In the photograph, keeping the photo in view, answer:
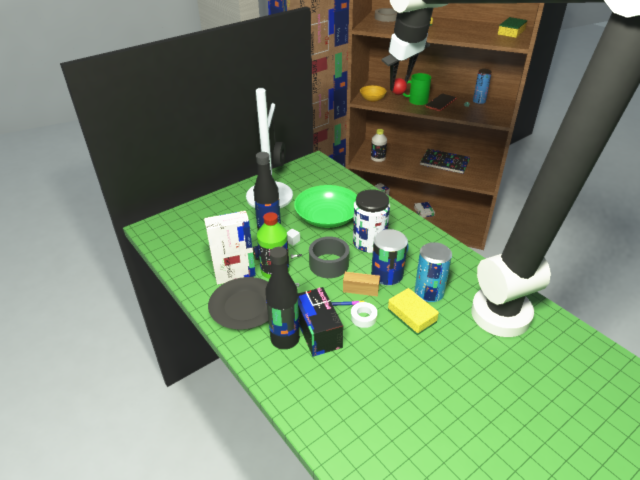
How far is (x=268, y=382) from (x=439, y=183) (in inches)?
59.77

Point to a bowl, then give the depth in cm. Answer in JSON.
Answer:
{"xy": [326, 205], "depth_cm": 142.5}

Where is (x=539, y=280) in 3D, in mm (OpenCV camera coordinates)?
(420, 77, 1007)

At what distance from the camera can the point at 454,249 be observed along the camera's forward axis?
1285mm

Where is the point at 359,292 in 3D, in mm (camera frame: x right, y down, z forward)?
(87, 116, 1166)

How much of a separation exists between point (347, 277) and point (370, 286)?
0.177ft

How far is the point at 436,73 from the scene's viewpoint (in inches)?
89.22

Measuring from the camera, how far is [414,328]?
3.523 feet

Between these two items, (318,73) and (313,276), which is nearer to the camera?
(313,276)

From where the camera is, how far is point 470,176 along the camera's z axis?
2314 mm

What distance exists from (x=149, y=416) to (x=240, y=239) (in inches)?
37.45

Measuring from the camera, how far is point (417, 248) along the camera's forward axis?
4.231 ft

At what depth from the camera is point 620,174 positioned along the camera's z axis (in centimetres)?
289.1

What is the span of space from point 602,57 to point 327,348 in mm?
672

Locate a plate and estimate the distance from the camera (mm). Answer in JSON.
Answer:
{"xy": [239, 303], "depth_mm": 1147}

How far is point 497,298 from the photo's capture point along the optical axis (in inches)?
40.23

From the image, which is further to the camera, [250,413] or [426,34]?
[250,413]

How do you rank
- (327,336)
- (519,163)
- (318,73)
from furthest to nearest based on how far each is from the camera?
1. (519,163)
2. (318,73)
3. (327,336)

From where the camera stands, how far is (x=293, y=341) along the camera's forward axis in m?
1.05
